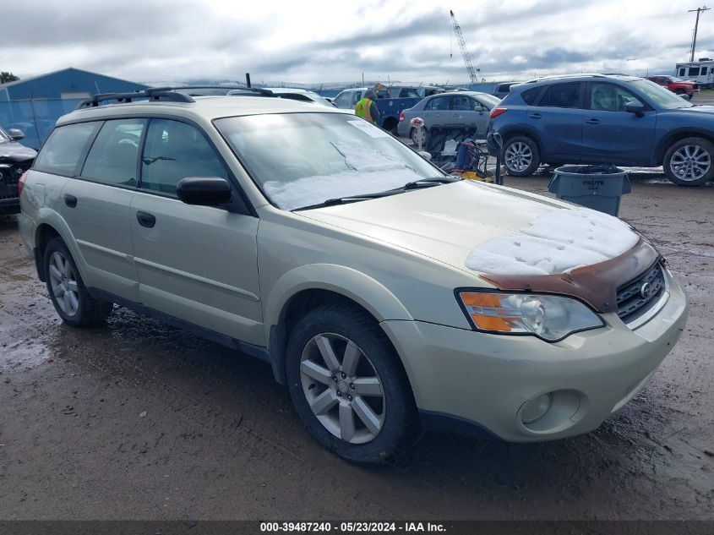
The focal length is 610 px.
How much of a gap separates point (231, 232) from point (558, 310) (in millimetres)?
1679

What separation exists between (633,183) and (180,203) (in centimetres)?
898

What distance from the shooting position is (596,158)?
1016 cm

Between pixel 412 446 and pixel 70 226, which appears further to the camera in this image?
pixel 70 226

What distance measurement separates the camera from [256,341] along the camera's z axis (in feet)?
10.6

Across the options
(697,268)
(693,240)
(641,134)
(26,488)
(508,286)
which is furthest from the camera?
(641,134)

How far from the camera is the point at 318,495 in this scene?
2691 mm

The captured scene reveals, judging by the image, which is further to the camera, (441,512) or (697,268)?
(697,268)

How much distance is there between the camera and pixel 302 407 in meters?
3.05

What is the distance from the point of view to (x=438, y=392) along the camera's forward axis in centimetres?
246

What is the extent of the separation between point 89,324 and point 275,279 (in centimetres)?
247

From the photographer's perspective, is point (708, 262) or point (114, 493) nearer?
point (114, 493)

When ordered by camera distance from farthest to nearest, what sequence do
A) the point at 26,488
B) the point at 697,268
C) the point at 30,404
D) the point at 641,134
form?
the point at 641,134, the point at 697,268, the point at 30,404, the point at 26,488

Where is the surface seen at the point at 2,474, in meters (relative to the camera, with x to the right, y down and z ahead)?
(-1.72, 1.01, 2.97)

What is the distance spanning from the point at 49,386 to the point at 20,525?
1434 millimetres

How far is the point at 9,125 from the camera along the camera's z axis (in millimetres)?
19031

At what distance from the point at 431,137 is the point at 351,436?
24.2ft

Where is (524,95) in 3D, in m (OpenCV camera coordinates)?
(3.03, -3.10, 11.08)

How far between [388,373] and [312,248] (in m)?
0.69

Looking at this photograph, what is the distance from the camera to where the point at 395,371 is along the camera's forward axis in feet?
8.48

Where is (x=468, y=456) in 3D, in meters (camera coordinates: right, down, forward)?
(0.54, 0.91, 2.95)

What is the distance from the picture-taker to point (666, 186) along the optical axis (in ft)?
32.4

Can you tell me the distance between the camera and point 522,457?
9.59 feet
